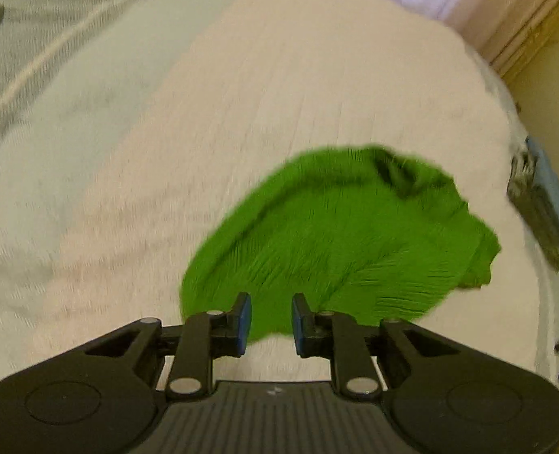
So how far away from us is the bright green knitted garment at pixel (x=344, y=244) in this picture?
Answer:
0.386 m
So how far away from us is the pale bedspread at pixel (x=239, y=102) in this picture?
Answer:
0.479 m
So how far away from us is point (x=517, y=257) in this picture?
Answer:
0.540 m
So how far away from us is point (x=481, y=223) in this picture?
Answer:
0.494 m
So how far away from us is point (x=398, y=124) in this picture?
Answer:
0.579 m
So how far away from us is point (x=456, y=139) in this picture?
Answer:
0.631 m
